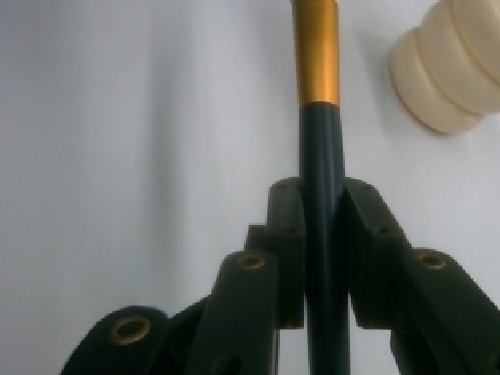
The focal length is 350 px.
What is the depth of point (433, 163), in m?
0.287
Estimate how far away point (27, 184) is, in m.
0.145
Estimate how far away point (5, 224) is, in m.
0.136
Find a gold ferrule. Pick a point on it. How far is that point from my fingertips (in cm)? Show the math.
Where the fingertips would meet: at (314, 203), depth ≈ 11.2 cm
Gold ferrule: at (318, 90), depth ≈ 9.8 cm
Ahead = object depth - fingertip depth = 9.8 - 11.2 = -1.4 cm
Right of the fingertips ≈ 0.0 cm
Down from the fingertips ≈ -3.3 cm
Straight-line distance = √(ahead² + right² + down²) = √((-1.4)² + 0.0² + (-3.3)²) = 3.6 cm
